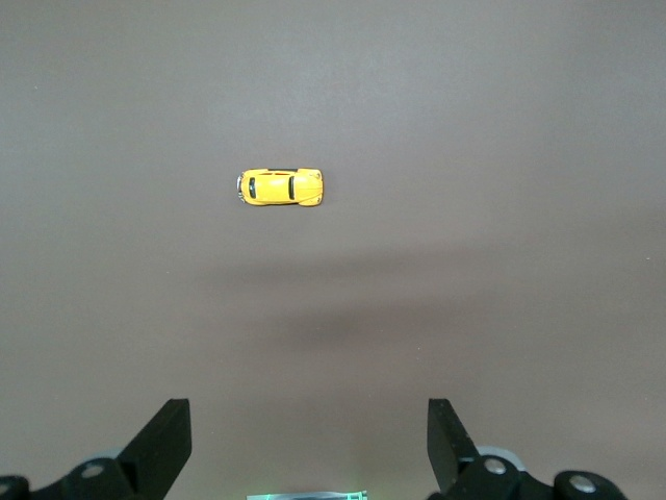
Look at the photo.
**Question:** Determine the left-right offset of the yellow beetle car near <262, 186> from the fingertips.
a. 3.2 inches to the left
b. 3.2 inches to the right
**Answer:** a

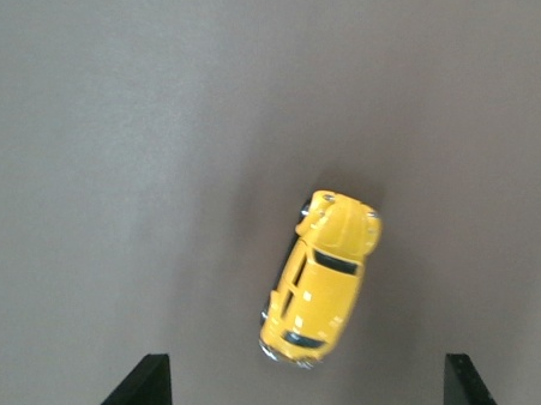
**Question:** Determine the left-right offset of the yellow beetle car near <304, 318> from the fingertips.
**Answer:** 0.4 inches to the left

